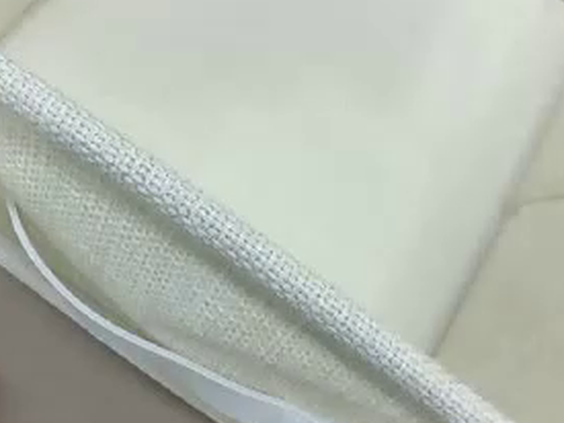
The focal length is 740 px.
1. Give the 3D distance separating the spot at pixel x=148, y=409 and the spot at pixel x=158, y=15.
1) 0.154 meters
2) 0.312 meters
1) 0.154 meters
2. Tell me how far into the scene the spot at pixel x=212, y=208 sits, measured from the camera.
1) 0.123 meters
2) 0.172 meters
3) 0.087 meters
1) 0.123 meters
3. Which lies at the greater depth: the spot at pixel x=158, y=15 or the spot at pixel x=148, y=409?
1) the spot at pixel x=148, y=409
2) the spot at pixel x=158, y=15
2) the spot at pixel x=158, y=15
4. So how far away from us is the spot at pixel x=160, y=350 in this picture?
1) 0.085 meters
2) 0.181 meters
2) 0.181 meters
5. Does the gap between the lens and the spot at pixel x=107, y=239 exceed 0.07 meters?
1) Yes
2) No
1) Yes
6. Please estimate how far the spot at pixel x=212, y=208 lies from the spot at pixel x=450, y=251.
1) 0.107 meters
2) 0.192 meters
2) 0.192 meters
